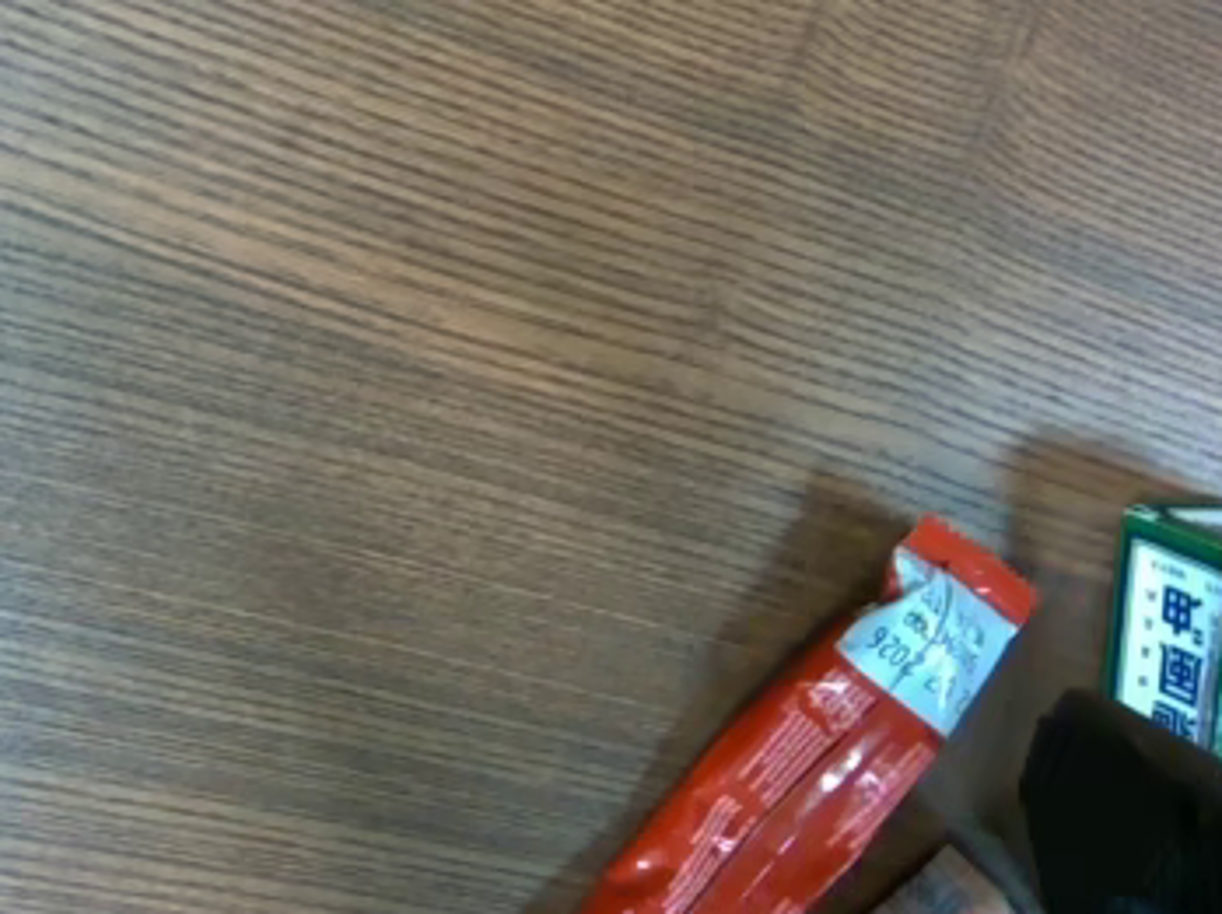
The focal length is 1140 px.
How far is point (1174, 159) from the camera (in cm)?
20.7
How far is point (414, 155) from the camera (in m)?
0.186
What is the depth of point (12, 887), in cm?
19.1
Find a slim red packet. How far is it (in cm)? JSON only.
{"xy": [761, 828], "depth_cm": 19.8}
